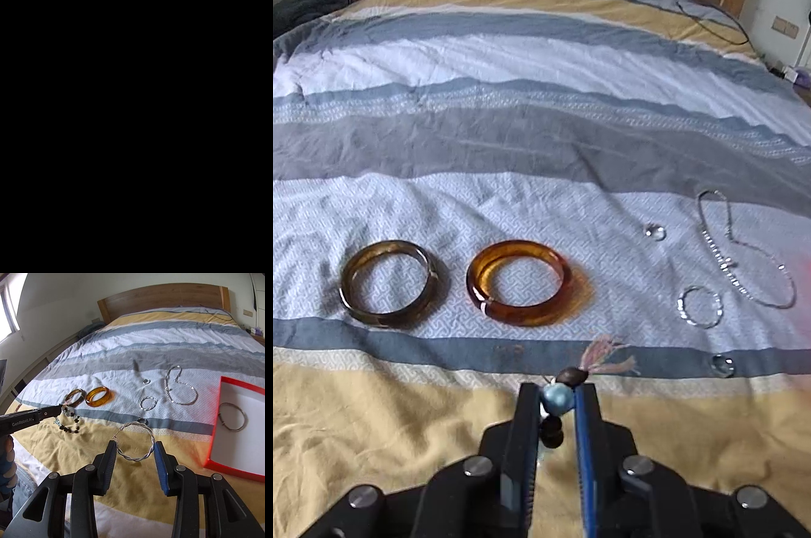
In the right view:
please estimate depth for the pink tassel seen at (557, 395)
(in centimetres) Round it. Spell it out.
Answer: twelve centimetres
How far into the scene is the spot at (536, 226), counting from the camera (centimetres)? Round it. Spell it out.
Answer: thirty-one centimetres
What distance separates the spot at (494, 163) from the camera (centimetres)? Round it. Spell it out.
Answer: thirty-six centimetres
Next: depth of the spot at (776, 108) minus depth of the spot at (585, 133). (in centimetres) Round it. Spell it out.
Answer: twenty-seven centimetres
